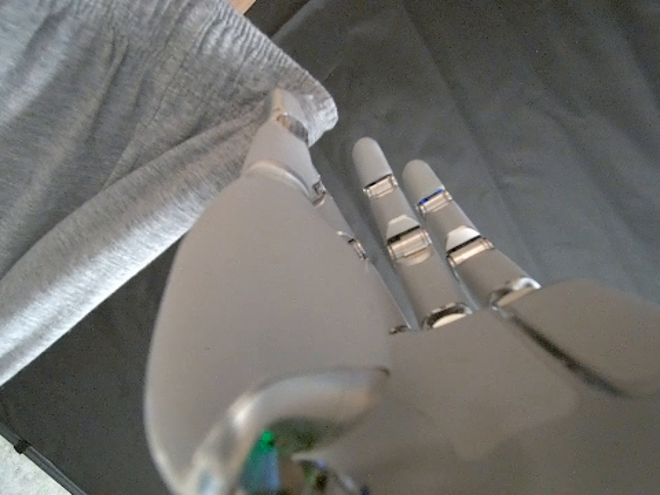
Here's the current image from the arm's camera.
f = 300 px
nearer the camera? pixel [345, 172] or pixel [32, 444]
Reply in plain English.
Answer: Pixel [345, 172], I think.
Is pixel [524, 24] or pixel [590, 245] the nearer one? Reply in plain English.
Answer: Pixel [524, 24], it seems.
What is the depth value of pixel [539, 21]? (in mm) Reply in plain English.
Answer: 494 millimetres.
